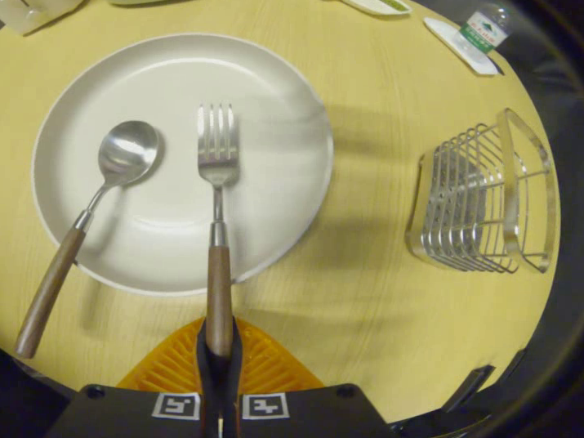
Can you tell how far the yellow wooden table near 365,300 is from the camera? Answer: 8.0 inches
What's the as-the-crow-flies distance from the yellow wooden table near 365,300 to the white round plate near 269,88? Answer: 8.2 inches
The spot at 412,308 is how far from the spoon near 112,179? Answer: 10.7 inches
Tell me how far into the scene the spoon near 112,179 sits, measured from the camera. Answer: 6.0 inches
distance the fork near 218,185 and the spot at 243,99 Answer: 3.7 inches
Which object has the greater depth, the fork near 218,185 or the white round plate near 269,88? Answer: the white round plate
